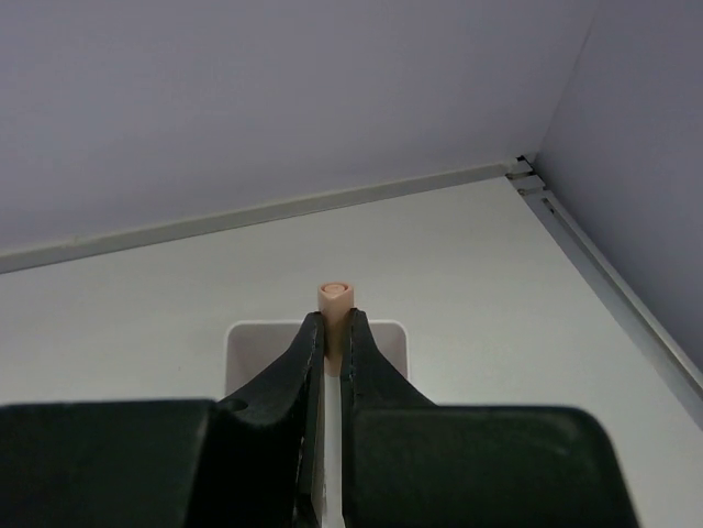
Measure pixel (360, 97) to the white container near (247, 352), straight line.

Approx. 0.292m.

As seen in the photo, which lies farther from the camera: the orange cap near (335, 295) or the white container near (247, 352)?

The white container.

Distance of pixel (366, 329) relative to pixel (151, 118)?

Approx. 0.343m.

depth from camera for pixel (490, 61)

Approx. 0.435m.

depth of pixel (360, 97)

Approx. 0.424m.

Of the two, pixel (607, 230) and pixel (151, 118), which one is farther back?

Pixel (607, 230).

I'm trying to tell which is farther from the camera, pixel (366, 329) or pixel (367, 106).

Pixel (367, 106).

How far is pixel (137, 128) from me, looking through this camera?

Approx. 0.380m.

